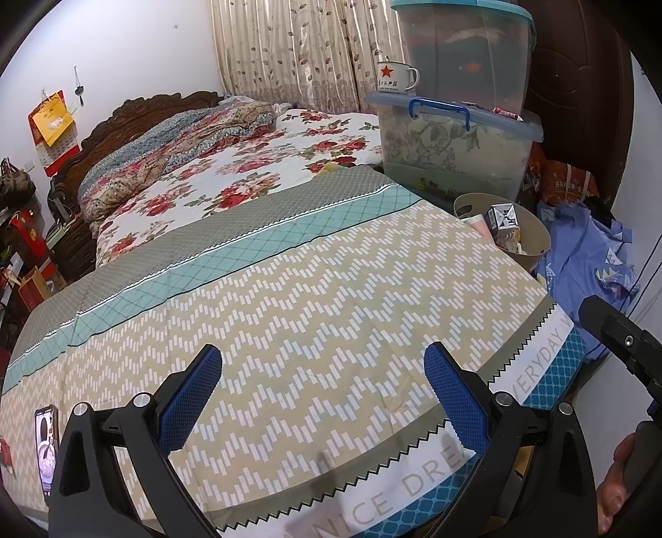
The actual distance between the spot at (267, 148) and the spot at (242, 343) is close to 110.1 centimetres.
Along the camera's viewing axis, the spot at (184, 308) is 30.3 centimetres out.
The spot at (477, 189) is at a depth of 52.2 centimetres.
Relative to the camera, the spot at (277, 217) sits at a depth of 45.4 centimetres.
